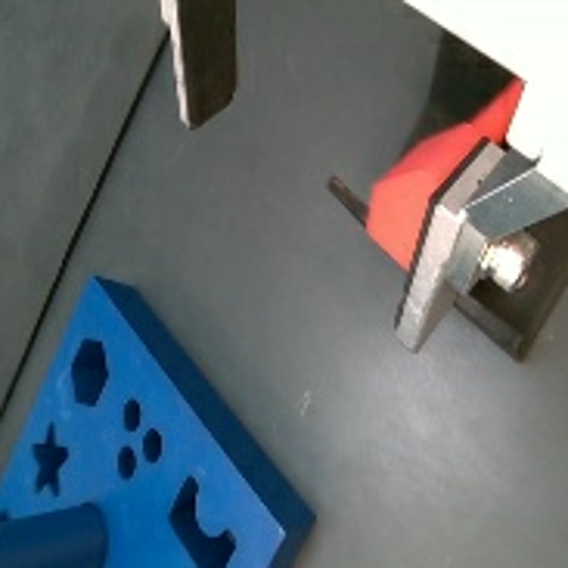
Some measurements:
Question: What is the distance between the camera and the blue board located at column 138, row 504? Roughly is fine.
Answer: The blue board located at column 138, row 504 sits about 35 cm away.

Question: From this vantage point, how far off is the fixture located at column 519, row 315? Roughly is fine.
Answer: I'd say 29 cm.

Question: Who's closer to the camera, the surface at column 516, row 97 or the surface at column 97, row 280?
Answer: The surface at column 516, row 97.

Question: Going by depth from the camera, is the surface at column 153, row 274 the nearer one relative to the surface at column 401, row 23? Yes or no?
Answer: no

